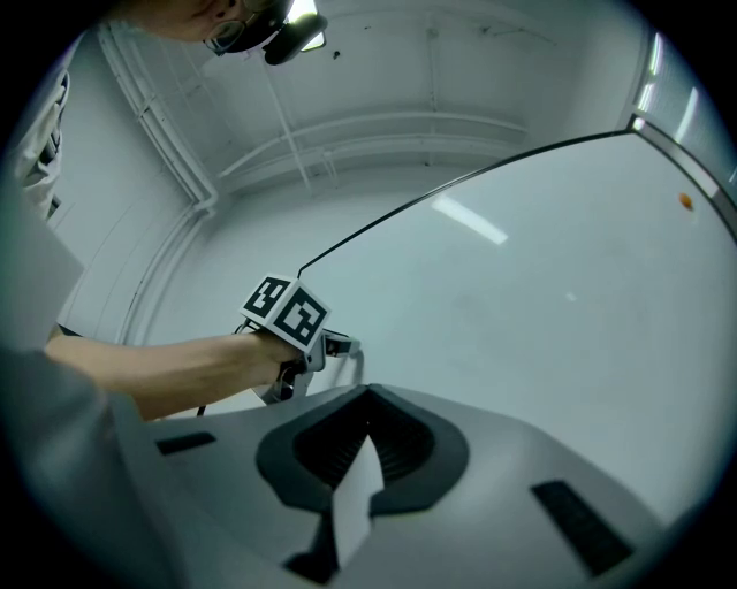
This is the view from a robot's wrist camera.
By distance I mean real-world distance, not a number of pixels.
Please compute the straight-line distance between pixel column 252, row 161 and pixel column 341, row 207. 1.63 m.
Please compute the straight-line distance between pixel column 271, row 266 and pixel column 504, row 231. 1.52 m.
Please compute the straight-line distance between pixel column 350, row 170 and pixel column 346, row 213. 1.01 m.
